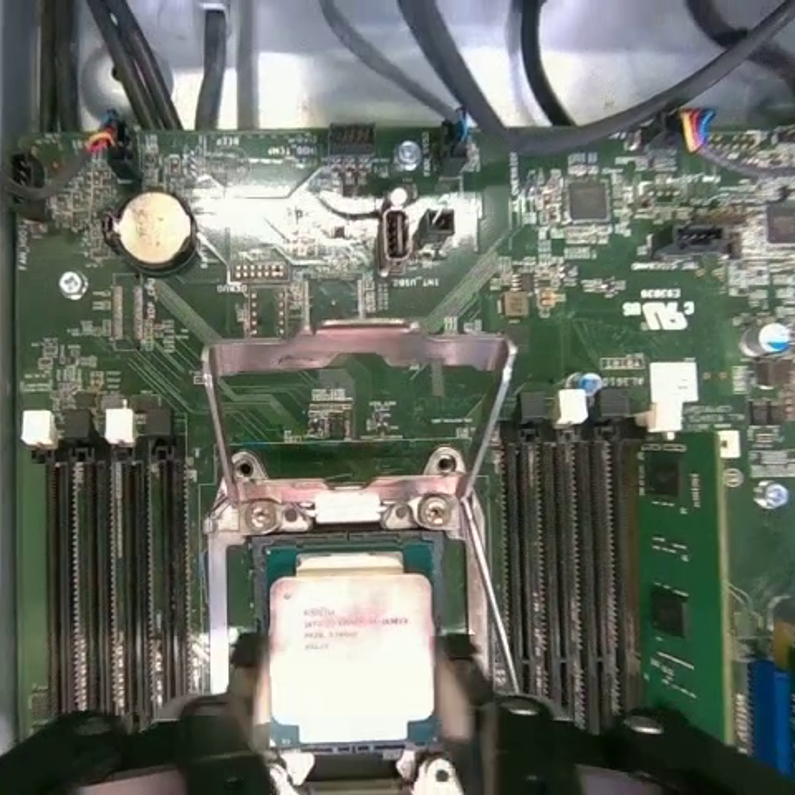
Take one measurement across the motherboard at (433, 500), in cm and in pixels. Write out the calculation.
Physical size ~ 16.4 cm
Endpoints: (427, 744), (443, 126)
Size in the image = sqrt((443 - 427)**2 + (744 - 126)**2) = 618 px
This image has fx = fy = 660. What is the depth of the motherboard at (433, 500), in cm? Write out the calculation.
Depth = focal length * physical size / size in the image = 660 * 16.4 / 618 = 17.5 cm
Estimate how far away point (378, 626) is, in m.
0.171
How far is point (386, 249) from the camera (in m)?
0.175
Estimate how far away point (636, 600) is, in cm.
17.4
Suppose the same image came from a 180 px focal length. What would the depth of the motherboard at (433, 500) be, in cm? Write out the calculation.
Depth = focal length * physical size / size in the image = 180 * 16.4 / 618 = 4.8 cm
